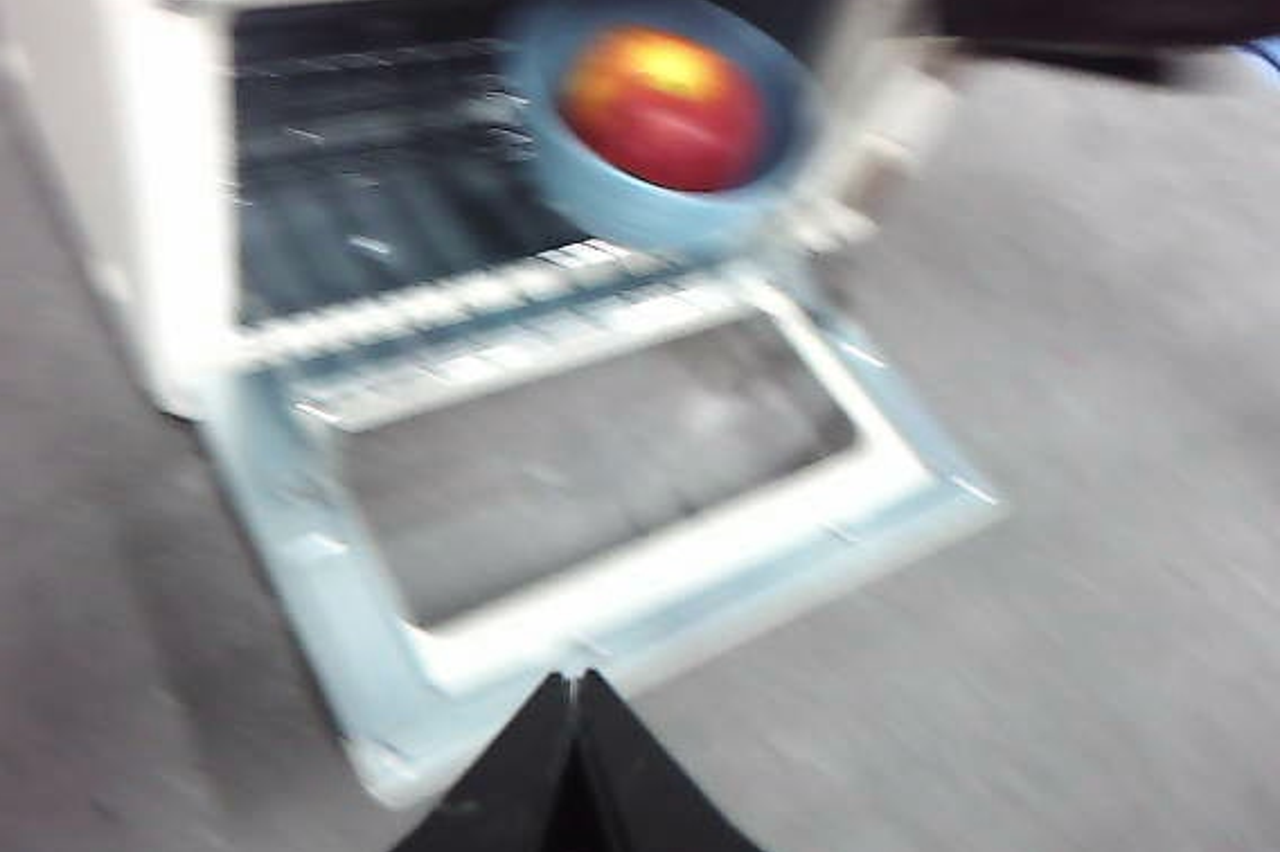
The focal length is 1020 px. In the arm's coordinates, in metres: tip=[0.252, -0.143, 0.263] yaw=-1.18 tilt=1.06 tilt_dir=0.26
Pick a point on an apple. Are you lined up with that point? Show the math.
Apple: at (652, 100)
Spot straight below the gripper: below the image
Offset right in the image ~ 0.054 m
Offset up in the image ~ 0.318 m
Image right, in the arm's axes = (cos(yaw), sin(yaw)) = (cos(-1.18), sin(-1.18)) = (0.381, -0.925)
Image up, in the arm's axes = (-sin(yaw), cos(yaw)) = (0.925, 0.381)
Move = offset right * image right + offset up * image up = 0.054 * (0.381, -0.925) + 0.318 * (0.925, 0.381) = (0.315, 0.071) m
New position = tip + move = (0.252, -0.143) + (0.315, 0.071) = (0.567, -0.072) m
Length of the move = sqrt(0.315**2 + 0.071**2) = 0.323 m
Lined up (within 0.02 m)? 0.323 >= 0.02, so no
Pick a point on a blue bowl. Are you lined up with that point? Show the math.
Blue bowl: at (607, 201)
Spot straight below the gripper: below the image
Offset right in the image ~ 0.042 m
Offset up in the image ~ 0.286 m
Image right, in the arm's axes = (cos(yaw), sin(yaw)) = (cos(-1.18), sin(-1.18)) = (0.381, -0.925)
Image up, in the arm's axes = (-sin(yaw), cos(yaw)) = (0.925, 0.381)
Move = offset right * image right + offset up * image up = 0.042 * (0.381, -0.925) + 0.286 * (0.925, 0.381) = (0.281, 0.070) m
New position = tip + move = (0.252, -0.143) + (0.281, 0.070) = (0.533, -0.073) m
Length of the move = sqrt(0.281**2 + 0.070**2) = 0.290 m
Lined up (within 0.02 m)? 0.290 >= 0.02, so no
